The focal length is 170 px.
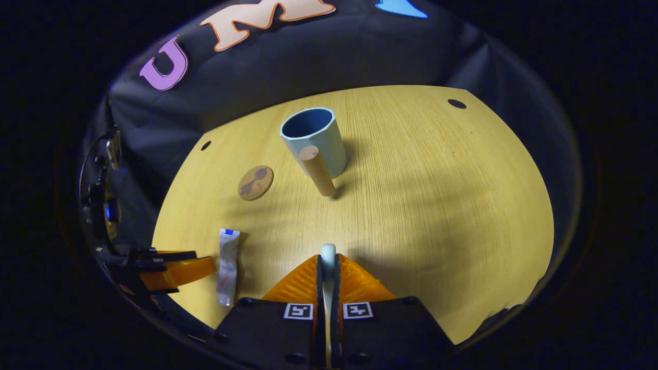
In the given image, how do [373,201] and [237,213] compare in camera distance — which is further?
[237,213]

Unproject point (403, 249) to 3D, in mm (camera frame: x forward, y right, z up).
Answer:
(174, 90, -86)

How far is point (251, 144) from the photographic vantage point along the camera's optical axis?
392 millimetres

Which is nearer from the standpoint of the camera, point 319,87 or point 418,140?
point 418,140

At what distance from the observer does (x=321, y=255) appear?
13.2cm

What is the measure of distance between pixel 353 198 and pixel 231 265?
0.219m

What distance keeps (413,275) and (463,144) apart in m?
0.265

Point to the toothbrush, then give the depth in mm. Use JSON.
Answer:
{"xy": [328, 253], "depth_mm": 131}

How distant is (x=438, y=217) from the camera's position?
182mm

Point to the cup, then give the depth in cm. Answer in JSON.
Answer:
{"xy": [314, 139], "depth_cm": 19.0}

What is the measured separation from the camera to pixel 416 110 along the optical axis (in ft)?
1.030

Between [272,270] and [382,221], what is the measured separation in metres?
0.168

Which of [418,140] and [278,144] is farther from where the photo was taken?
[278,144]

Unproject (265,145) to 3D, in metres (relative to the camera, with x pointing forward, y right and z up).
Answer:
(0.372, -0.150, 0.108)

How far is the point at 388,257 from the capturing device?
0.569ft

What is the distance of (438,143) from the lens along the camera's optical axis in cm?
24.7

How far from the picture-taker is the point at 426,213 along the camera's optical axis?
7.49 inches

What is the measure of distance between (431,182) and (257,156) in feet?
1.142

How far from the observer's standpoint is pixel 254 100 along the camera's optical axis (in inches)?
18.62
